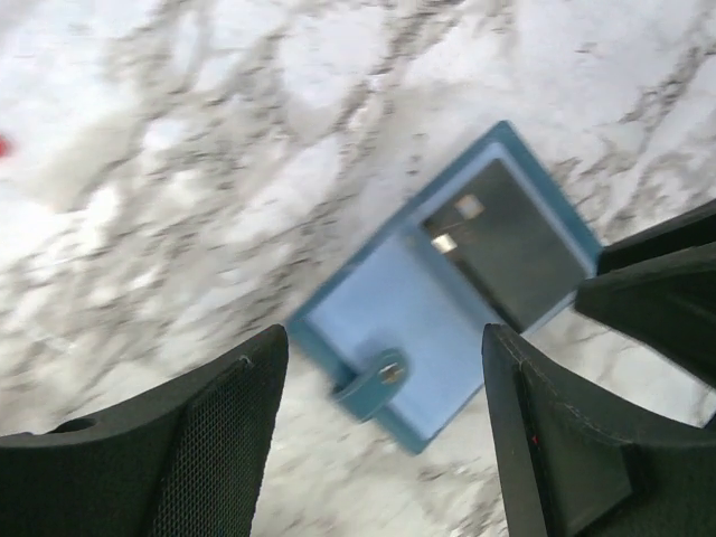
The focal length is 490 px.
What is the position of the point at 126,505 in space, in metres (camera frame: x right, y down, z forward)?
(-0.030, 0.031, 0.065)

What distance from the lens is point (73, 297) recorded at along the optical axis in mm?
227

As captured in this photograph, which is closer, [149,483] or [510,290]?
[149,483]

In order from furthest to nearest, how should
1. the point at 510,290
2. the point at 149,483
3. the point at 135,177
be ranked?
the point at 510,290 → the point at 135,177 → the point at 149,483

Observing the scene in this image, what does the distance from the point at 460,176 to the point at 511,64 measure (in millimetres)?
83

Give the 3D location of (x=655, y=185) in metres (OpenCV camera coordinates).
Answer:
(0.192, -0.054, 0.294)

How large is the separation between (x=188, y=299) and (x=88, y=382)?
0.055 m

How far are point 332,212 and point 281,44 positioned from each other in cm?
8.5

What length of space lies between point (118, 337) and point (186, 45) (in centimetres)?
13.8

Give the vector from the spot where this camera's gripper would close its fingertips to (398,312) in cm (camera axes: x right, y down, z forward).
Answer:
(1.3, 0.2, 9.8)

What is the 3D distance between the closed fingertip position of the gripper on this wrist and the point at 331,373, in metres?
0.100

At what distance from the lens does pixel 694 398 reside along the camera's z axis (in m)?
0.308

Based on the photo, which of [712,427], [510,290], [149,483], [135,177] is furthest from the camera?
[712,427]

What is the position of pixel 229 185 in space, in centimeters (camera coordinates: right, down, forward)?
(-6.0, -4.0, 23.9)

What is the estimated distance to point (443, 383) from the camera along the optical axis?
255 mm

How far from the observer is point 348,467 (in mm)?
256

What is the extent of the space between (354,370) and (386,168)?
0.106 metres

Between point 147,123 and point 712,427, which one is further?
point 712,427

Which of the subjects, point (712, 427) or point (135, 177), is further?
point (712, 427)

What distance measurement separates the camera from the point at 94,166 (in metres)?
0.227

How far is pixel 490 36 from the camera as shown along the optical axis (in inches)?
10.46

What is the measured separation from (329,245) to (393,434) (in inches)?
4.12

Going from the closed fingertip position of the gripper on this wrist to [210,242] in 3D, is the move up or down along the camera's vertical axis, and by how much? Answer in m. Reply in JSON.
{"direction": "up", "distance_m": 0.033}

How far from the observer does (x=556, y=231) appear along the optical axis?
24.9 cm

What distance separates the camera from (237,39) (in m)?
0.238

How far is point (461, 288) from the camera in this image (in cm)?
25.5

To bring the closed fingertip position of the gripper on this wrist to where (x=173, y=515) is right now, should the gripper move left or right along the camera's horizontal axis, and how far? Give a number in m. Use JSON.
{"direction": "left", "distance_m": 0.037}
